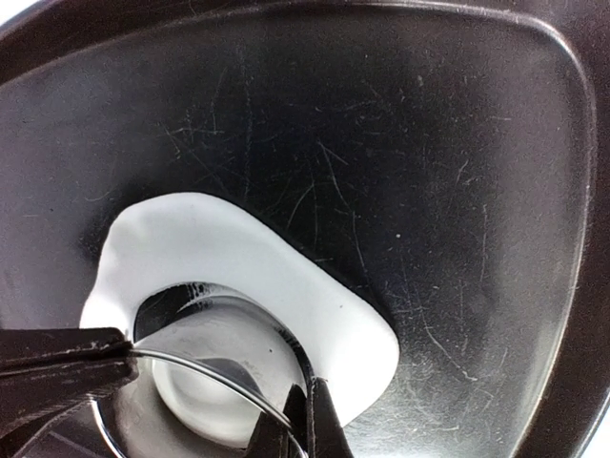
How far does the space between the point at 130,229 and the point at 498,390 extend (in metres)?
0.138

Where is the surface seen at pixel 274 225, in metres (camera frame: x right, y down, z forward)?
(-0.007, -0.001, 0.095)

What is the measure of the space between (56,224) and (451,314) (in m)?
0.151

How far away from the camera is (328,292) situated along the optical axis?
9.2cm

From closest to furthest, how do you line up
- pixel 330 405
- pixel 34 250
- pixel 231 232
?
pixel 330 405
pixel 231 232
pixel 34 250

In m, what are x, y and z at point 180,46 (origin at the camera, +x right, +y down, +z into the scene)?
(-0.037, -0.058, 0.089)

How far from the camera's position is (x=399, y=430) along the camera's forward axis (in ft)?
0.338

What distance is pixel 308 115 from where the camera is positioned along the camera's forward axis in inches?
3.44

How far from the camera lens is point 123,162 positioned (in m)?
0.100

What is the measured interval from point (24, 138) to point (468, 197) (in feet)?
0.571

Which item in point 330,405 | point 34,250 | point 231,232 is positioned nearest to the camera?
point 330,405

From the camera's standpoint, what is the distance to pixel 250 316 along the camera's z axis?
0.324ft

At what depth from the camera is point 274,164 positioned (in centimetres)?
9.2

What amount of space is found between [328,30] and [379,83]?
2.2cm

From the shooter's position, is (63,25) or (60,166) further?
(60,166)

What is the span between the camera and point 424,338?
94mm

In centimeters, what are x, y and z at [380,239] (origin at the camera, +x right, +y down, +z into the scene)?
(2.3, 0.3, 9.1)

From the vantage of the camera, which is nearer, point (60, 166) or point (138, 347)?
point (138, 347)

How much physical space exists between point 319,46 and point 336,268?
0.064 m

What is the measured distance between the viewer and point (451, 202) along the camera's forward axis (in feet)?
0.281

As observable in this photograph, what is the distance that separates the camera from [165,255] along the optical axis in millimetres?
96

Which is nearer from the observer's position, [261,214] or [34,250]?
[261,214]

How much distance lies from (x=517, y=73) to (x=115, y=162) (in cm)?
13.2
